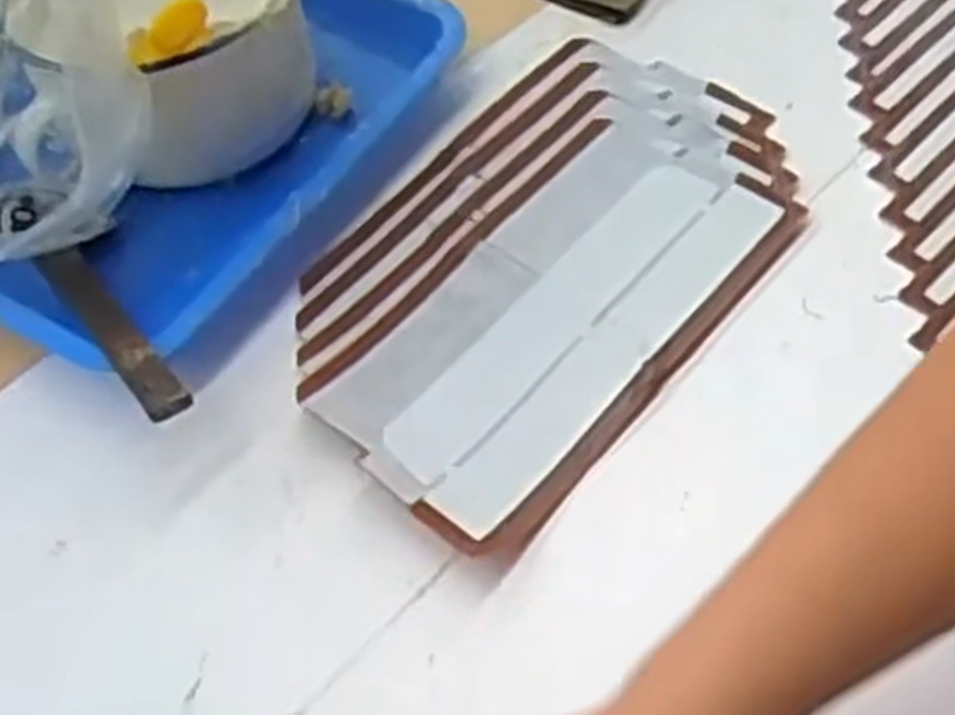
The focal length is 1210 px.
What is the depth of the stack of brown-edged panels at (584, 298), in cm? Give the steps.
Endpoints: (359, 462), (731, 90)
Physical size ≈ 25.6 cm
Apparent size = √((731 − 359)² + (462 − 90)²) = 526 px
Distance = focal length × physical size ÷ apparent size = 1210 × 25.6 ÷ 526 = 58.9 cm
